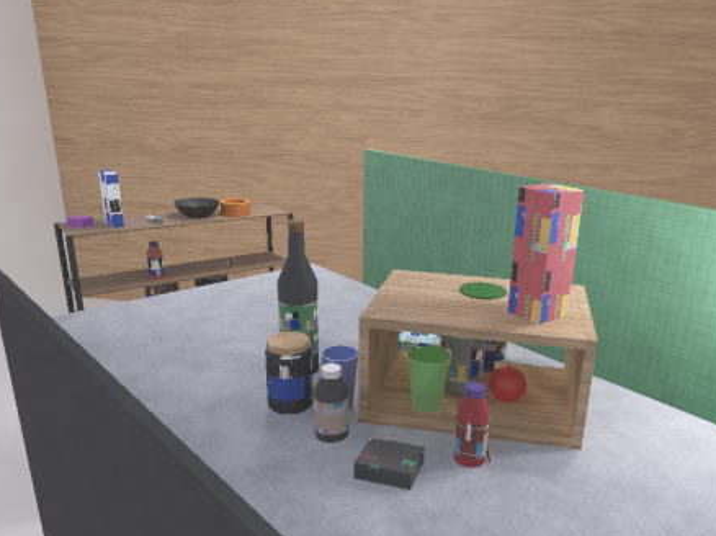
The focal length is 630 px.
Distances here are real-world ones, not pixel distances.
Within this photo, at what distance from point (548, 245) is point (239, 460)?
1.891 feet

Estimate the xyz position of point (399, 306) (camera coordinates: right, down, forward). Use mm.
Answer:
(72, 66, 1059)

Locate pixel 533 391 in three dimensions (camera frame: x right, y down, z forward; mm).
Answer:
(329, 231, 1133)

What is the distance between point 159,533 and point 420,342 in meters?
0.651

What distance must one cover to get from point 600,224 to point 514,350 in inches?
13.93

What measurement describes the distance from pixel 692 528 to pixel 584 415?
0.736 feet

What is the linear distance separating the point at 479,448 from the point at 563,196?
40.4 centimetres

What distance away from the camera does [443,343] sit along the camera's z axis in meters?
1.111

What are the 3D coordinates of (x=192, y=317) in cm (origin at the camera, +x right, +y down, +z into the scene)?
(-38.9, 12.1, 153.1)

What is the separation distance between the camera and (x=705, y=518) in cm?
80.8

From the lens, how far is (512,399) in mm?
1072

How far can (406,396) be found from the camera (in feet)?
3.673

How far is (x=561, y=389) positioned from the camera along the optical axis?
113.8 centimetres

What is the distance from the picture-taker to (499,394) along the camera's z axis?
1.073 meters

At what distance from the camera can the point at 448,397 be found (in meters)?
1.112

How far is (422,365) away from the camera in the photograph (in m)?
1.030

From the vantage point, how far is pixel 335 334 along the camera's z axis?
1.437 meters

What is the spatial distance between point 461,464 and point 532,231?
1.246 ft
